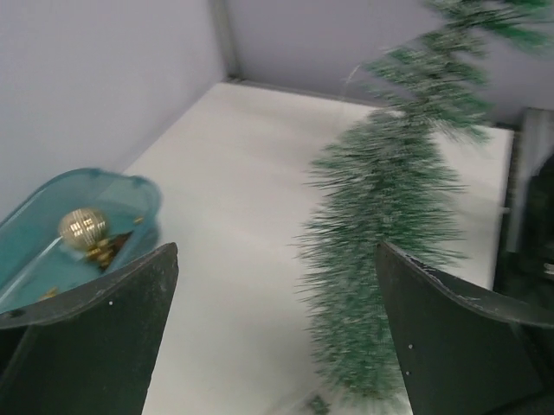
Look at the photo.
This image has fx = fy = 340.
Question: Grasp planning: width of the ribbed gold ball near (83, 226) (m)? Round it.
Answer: 0.07 m

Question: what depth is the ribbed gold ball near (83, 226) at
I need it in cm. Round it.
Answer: 55 cm

